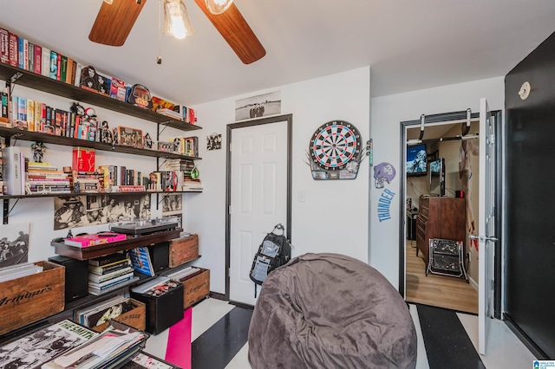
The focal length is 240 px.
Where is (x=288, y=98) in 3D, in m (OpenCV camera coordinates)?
(0.12, -0.92, 2.53)

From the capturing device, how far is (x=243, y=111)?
9.14 feet

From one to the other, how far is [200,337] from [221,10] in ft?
7.91

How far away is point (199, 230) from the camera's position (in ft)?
10.0

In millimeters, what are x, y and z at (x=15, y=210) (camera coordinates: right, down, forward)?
(-1945, 190, 1759)

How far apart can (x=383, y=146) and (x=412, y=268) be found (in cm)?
235

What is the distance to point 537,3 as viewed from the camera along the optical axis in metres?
1.42

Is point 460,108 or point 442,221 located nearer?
point 460,108

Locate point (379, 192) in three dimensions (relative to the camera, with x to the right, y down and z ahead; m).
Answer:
(1.23, 0.10, 2.87)

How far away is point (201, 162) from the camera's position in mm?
3080

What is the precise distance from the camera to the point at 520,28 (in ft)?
5.40

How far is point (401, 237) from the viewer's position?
276 cm

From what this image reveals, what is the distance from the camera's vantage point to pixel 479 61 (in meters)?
2.09

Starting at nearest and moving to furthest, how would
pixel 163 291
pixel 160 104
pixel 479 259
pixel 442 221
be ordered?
1. pixel 479 259
2. pixel 163 291
3. pixel 160 104
4. pixel 442 221

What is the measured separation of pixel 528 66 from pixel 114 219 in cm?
398

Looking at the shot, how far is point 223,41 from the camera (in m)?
1.79

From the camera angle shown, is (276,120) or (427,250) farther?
(427,250)

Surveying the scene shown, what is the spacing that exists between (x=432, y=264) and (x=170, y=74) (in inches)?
172

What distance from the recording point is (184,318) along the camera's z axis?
2420mm

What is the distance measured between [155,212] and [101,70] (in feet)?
5.00

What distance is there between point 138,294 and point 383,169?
2.93 m

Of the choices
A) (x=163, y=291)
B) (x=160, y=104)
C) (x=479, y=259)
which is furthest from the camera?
(x=160, y=104)

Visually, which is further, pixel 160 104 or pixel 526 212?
pixel 160 104
